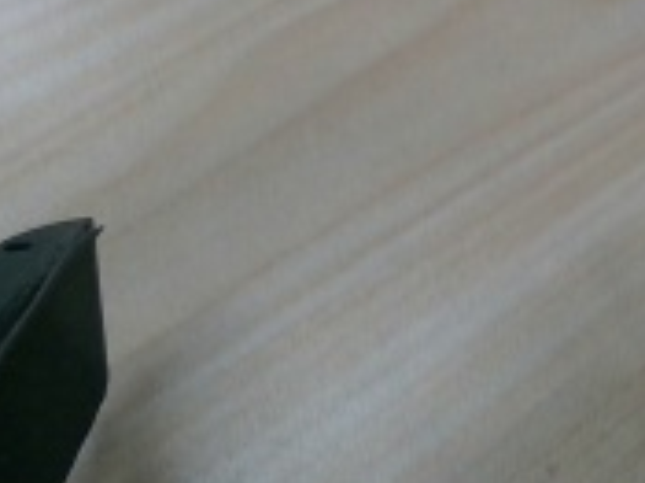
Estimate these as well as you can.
For the log: distance between pixel x=591, y=35 and pixel x=149, y=164 in metres? No need to be exact. Digits only.
Answer: 0.08
Is the distance from the camera to pixel x=613, y=455 smaller than the distance from the camera to pixel x=591, y=35? Reply YES or NO.
Answer: YES
Is pixel x=149, y=164 nearer to the point the photo was taken from than pixel x=68, y=418? Reply YES or NO.
Answer: NO
Tell me how far it is between pixel x=68, y=418 and pixel x=164, y=119. Give it in metres. No need to be exact. Digits only.
Answer: 0.07
What is the true 3D distance from pixel x=359, y=127 to pixel x=613, y=455 in metres? No need to be exact. Digits only.
Answer: 0.07
